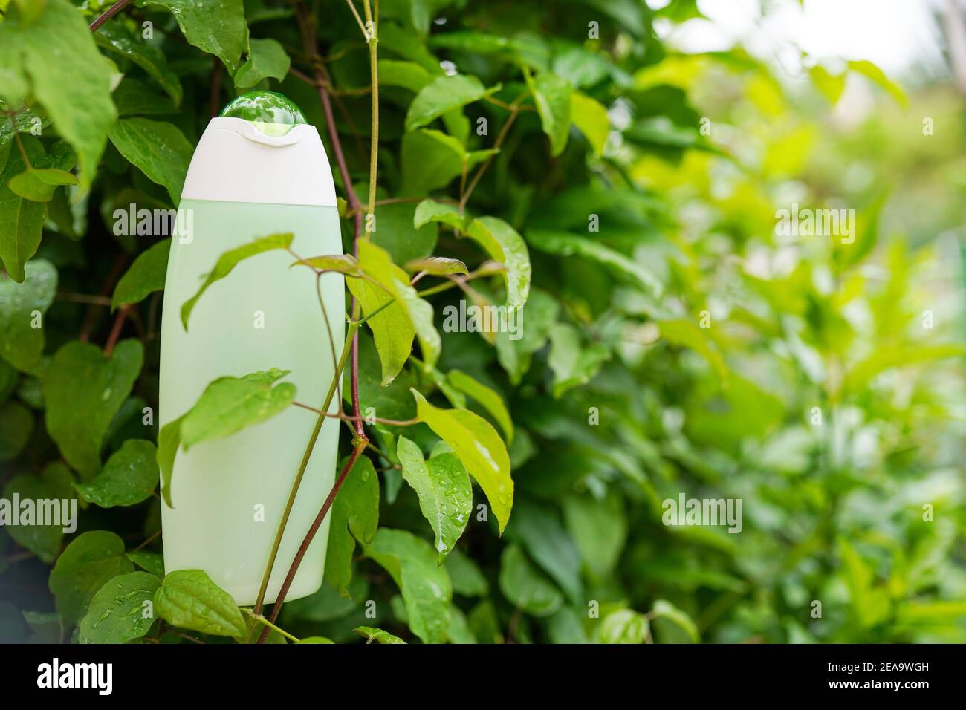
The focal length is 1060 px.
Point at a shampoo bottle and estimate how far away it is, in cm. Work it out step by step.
Pixel: (247, 339)
Endpoints: (244, 601), (259, 92)
Apparent size = √((259 - 244)² + (601 - 92)²) = 509 px
Real size ≈ 21.1 cm
Distance from the camera = focal length · real size / apparent size = 1060 · 21.1 / 509 = 43.9 cm
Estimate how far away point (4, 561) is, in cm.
57.2
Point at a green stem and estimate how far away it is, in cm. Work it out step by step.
Pixel: (305, 466)
Endpoints: (255, 610), (354, 321)
Apparent size = √((354 - 255)² + (610 - 321)²) = 305 px
Real size ≈ 12.8 cm
Distance from the camera = focal length · real size / apparent size = 1060 · 12.8 / 305 = 44.5 cm
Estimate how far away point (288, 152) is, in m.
0.44
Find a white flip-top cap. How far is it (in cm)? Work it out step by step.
Pixel: (259, 165)
Endpoints: (192, 160), (331, 171)
Apparent size = √((331 - 192)² + (171 - 160)²) = 139 px
Real size ≈ 5.7 cm
Distance from the camera = focal length · real size / apparent size = 1060 · 5.7 / 139 = 43.5 cm
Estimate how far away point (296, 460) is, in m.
0.45
